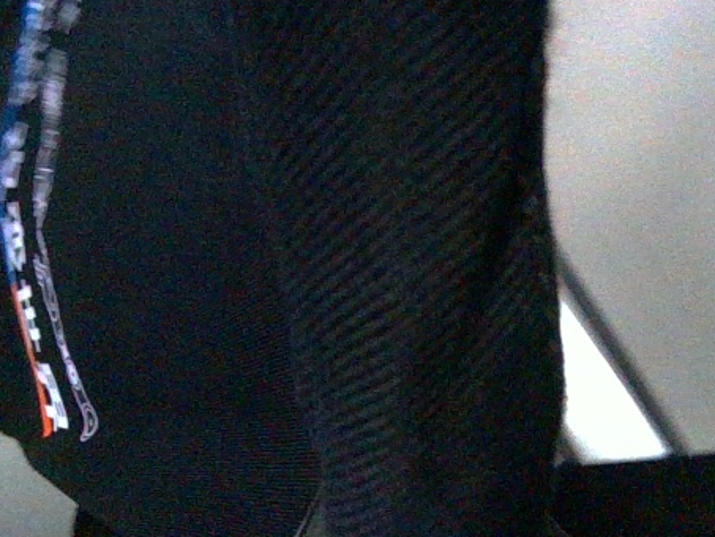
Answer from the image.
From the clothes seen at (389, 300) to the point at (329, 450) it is 1.7 cm.
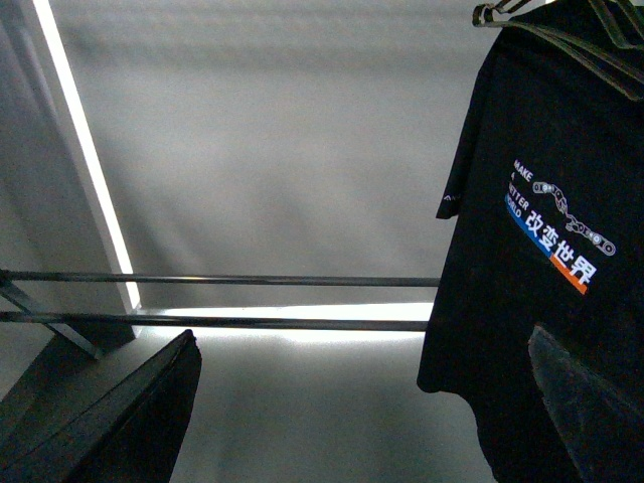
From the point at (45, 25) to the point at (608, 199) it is 138.4 cm.
